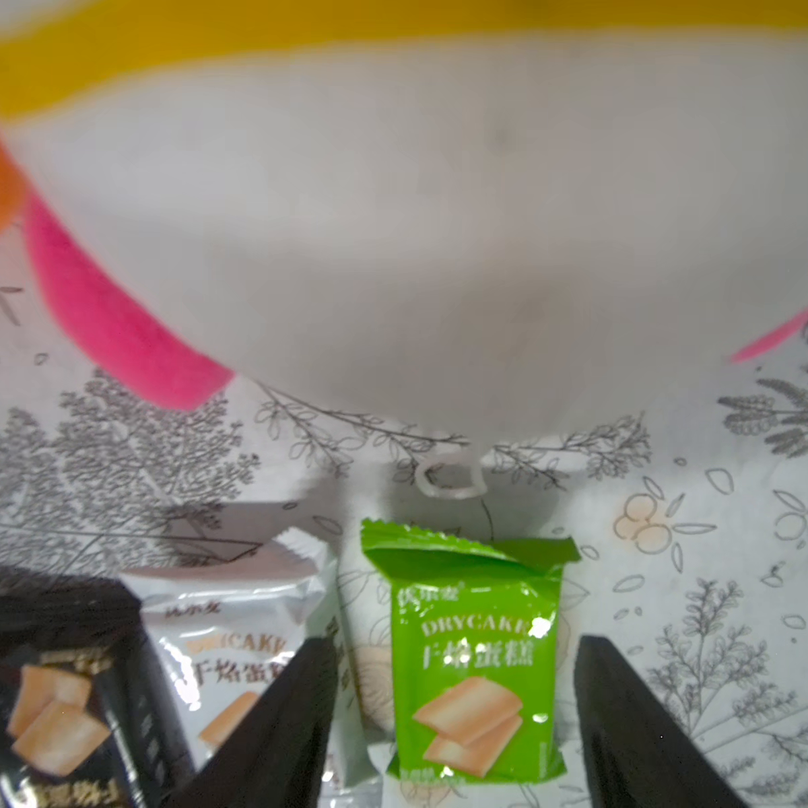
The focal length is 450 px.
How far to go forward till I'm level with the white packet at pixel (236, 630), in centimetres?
1.5 centimetres.
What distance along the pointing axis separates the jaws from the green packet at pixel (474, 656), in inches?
0.6 inches.
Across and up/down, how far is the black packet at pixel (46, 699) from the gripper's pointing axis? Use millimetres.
Left: 111 millimetres, down: 33 millimetres.
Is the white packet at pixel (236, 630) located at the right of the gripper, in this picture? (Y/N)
N.
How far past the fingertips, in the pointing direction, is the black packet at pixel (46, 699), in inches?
0.5 inches.
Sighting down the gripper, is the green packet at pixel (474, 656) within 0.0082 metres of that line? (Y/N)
N.
